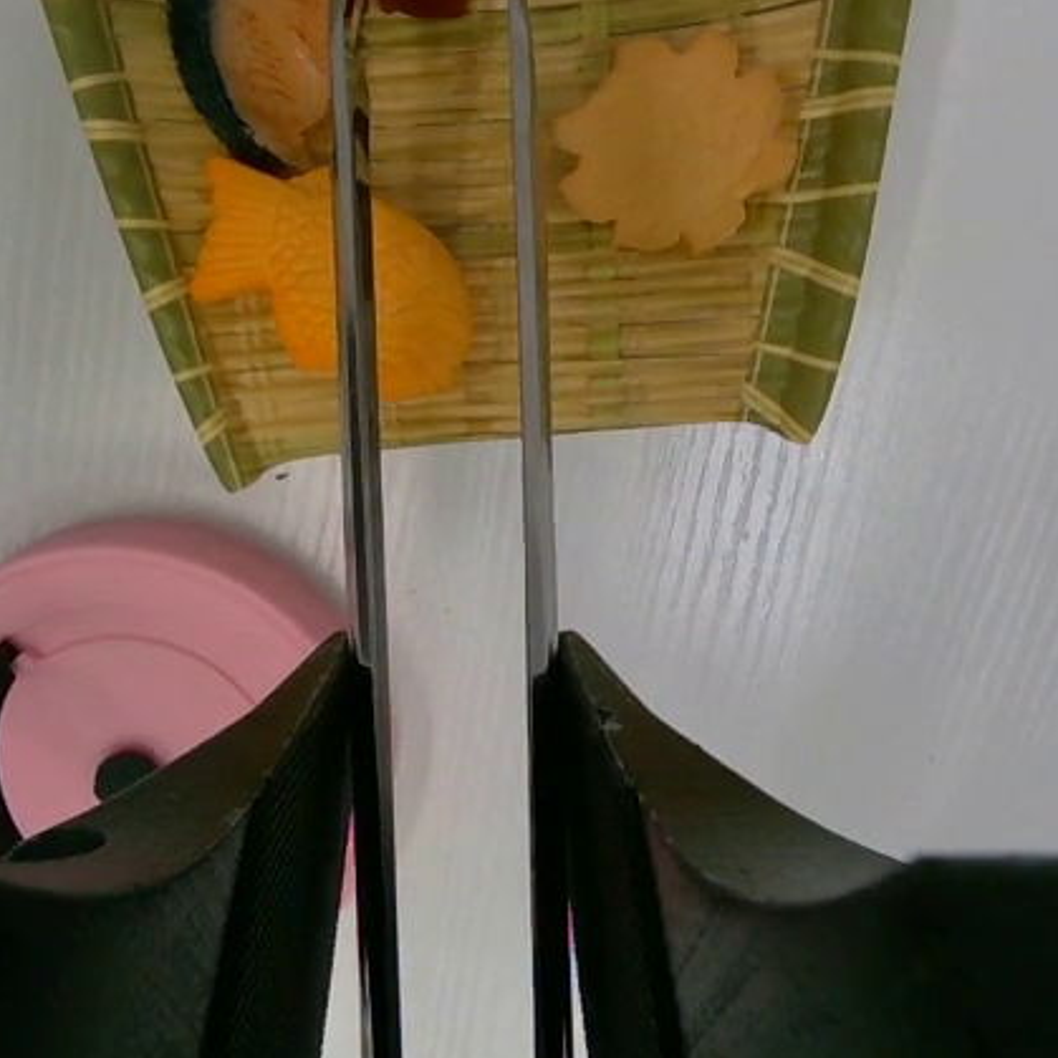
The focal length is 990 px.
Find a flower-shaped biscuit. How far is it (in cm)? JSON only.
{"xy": [680, 142], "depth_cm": 18.7}
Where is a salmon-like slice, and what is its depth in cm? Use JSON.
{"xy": [263, 26], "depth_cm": 19.0}
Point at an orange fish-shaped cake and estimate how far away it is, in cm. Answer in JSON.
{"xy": [279, 276], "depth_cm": 19.1}
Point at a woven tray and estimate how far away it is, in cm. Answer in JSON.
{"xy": [829, 228], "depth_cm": 19.1}
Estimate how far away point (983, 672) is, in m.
0.246
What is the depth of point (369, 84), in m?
0.206
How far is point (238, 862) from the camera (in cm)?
7.1
